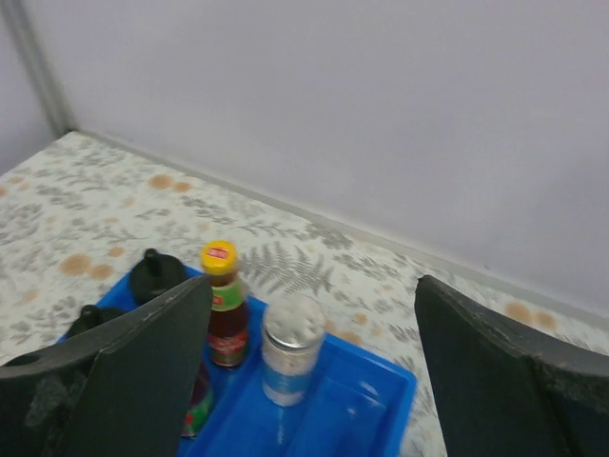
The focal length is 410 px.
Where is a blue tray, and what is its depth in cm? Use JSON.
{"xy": [346, 421], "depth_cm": 46.9}
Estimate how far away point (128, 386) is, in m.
0.09
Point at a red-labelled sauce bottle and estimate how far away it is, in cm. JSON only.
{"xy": [218, 256], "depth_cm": 36.9}
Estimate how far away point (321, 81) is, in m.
0.54
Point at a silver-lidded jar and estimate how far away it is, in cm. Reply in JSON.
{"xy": [293, 321], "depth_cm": 37.7}
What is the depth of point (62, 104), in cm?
77.5
